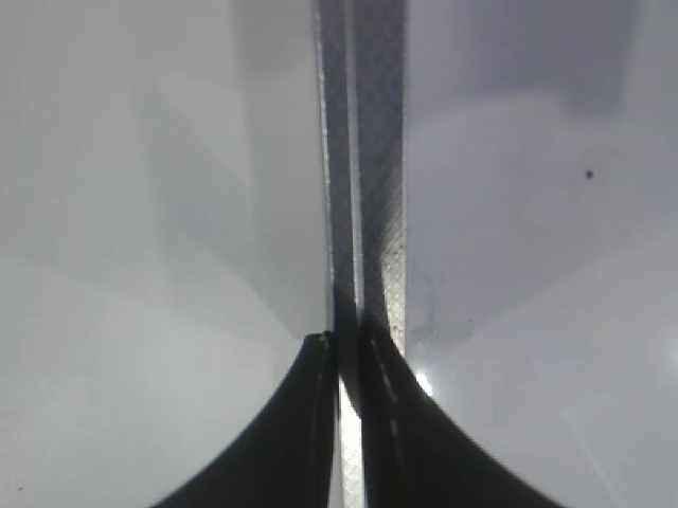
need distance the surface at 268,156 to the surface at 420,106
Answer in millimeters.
about 33mm

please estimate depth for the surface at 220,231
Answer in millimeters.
about 113mm

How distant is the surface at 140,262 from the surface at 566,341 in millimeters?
about 101mm

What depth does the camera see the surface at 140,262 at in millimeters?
about 115mm

